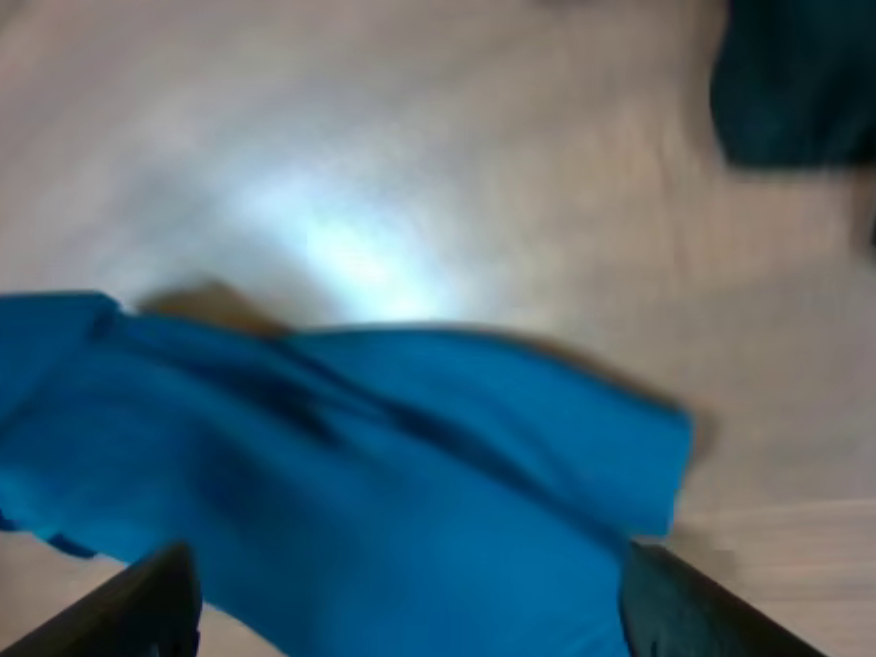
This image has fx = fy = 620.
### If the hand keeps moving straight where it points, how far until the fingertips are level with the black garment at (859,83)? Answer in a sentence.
The fingertips would come level with the black garment at (859,83) after a forward move of 7.6 in.

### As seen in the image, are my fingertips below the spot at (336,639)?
No.

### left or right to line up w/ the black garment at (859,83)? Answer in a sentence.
From the hand's current position, the black garment at (859,83) is to the right.

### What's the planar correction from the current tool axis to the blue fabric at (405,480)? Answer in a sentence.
The sideways and vertical offset from the gripper's axis to the blue fabric at (405,480) is 0.5 in left and 6.4 in down.

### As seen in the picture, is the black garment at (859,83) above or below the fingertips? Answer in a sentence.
The black garment at (859,83) appears above the fingertips in the picture.

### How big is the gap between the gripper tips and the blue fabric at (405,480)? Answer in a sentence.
The gap from the gripper tips to the blue fabric at (405,480) is around 11.4 in.

